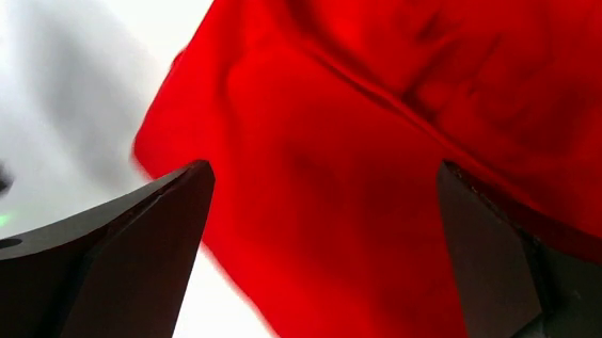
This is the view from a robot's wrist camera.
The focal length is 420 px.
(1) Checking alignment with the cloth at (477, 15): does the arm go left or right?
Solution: right
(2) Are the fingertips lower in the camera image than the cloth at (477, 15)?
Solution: yes
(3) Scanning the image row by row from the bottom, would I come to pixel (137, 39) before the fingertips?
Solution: no
